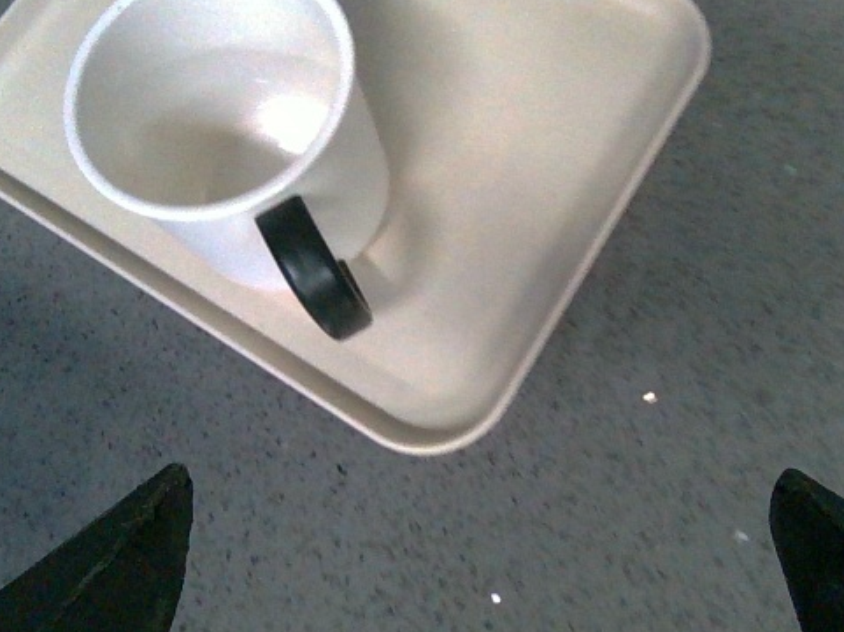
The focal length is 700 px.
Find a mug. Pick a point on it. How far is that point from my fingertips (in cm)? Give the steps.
Where the fingertips would meet: pixel (479, 488), depth ~ 10.0 cm
Mug: pixel (216, 113), depth ~ 29.6 cm
Forward = object depth - fingertip depth = 29.6 - 10.0 = 19.6 cm
Right of the fingertips ~ -9.6 cm
Down from the fingertips ~ -11.5 cm
Straight-line distance = sqrt(forward**2 + right**2 + down**2) = sqrt(19.6**2 + (-9.6)**2 + (-11.5)**2) = 24.7 cm
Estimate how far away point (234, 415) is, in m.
0.28
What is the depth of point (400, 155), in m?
0.30
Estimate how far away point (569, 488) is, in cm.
25.7
